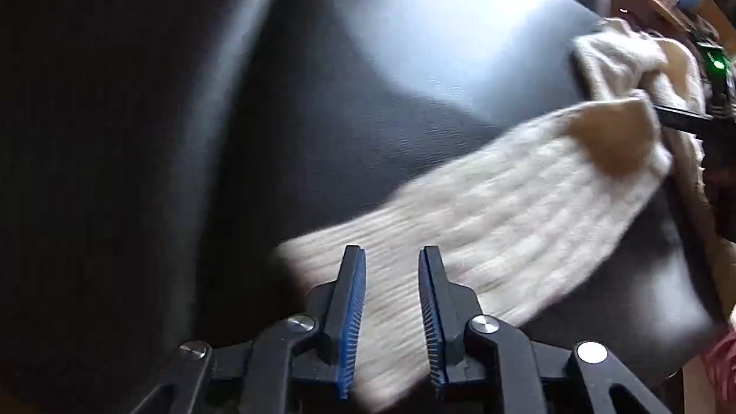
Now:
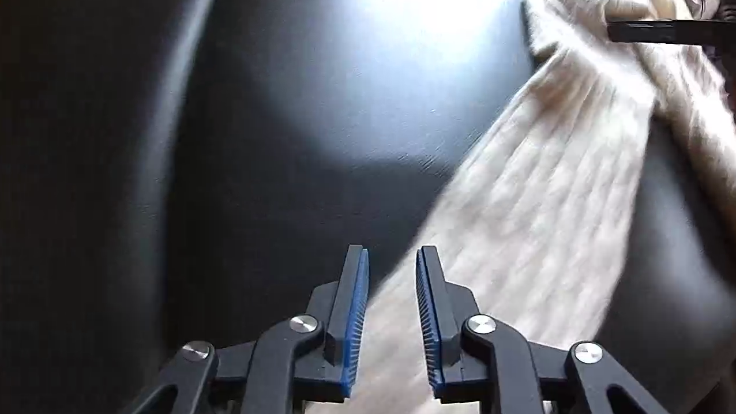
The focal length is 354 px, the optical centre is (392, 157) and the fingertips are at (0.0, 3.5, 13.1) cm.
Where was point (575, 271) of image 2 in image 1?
[561, 282]
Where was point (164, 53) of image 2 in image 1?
out of view
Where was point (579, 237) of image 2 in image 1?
[571, 251]
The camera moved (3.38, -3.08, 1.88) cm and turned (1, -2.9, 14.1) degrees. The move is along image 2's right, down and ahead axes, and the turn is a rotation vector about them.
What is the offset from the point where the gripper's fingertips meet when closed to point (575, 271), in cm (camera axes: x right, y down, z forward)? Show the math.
In image 1: (561, 282)
Lens distortion: too large to triangulate
Estimated depth ~ 18.2 cm
Right of the camera ~ 10.9 cm
Down from the camera ~ 6.7 cm
Offset = (right, down, depth) - fingertips = (10.9, 6.7, 18.2) - (0.0, 3.5, 13.1) = (10.9, 3.2, 5.1) cm
Would the fingertips close on that exact spot? no
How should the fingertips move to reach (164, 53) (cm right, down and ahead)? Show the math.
In image 1: out of view, so can't triangulate
Estimated depth ~ 22.5 cm
Right of the camera ~ -17.8 cm
Down from the camera ~ -8.1 cm
Offset = (right, down, depth) - fingertips = (-17.8, -8.1, 22.5) - (0.0, 3.5, 13.1) = (-17.8, -11.6, 9.4) cm
Would the fingertips close on that exact spot? no
